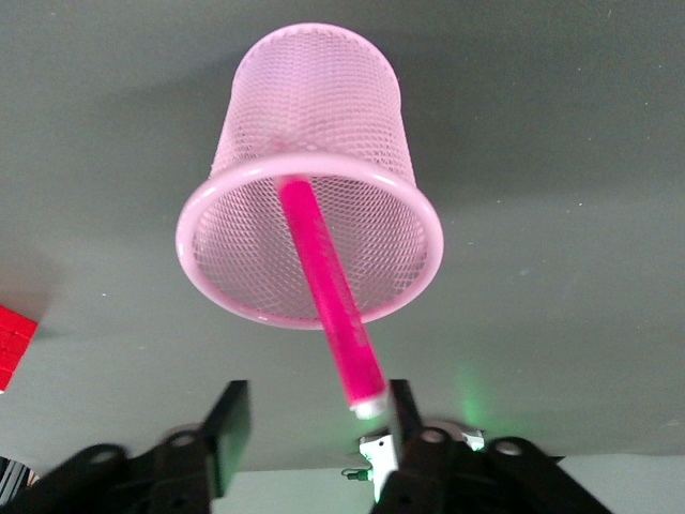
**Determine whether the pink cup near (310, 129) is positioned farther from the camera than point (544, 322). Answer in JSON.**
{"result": false}

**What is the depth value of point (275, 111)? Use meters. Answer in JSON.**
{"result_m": 0.137}

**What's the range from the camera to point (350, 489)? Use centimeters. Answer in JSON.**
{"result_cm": 81.2}

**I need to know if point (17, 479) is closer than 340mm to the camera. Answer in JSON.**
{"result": false}

